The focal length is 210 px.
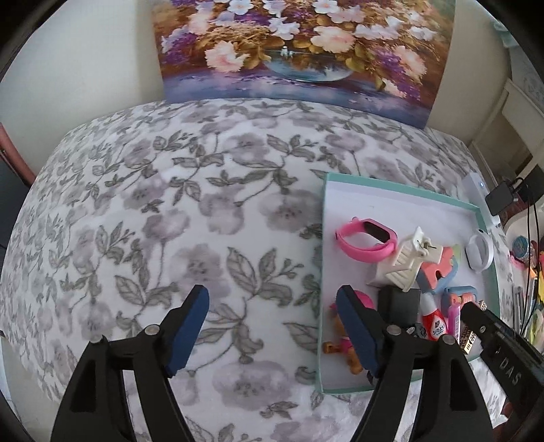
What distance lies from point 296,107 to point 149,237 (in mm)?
338

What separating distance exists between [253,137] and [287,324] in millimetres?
268

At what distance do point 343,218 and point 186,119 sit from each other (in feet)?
1.097

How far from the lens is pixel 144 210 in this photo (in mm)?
248

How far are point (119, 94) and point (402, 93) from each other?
2.357 feet

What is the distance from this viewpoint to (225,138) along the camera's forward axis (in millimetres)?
302

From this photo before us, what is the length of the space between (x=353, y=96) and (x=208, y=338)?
46.5cm

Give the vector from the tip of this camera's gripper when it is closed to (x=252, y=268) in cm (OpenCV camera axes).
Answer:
(-2.0, 0.1, 8.5)

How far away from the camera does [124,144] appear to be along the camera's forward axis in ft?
1.042

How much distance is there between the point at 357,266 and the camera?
0.213 metres

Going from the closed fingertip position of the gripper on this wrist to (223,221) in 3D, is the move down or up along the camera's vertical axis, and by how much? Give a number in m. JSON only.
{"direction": "up", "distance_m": 0.049}

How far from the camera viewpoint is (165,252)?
223mm

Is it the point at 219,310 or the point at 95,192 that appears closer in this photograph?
the point at 219,310

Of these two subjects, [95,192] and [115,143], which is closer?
[95,192]

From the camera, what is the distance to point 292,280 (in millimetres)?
210

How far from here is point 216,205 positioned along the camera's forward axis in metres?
0.249

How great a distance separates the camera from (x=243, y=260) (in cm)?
22.0

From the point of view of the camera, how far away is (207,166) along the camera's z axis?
27.7cm

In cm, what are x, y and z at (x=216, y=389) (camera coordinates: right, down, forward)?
(-5.4, 15.5, 16.0)

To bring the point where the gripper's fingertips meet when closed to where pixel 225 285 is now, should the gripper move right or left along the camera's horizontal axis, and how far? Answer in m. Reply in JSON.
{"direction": "left", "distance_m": 0.047}

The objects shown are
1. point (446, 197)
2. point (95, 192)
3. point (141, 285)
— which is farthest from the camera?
point (95, 192)

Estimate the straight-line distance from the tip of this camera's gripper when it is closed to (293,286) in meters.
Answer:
0.083

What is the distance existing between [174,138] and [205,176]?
0.125 m

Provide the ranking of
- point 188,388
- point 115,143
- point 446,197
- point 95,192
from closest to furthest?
point 188,388 → point 446,197 → point 95,192 → point 115,143

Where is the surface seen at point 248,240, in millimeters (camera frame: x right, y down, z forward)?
(-26, 8, 229)

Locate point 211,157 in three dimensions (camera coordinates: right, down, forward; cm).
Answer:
(-8.7, -11.1, 28.1)

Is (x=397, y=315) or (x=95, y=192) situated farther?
(x=95, y=192)
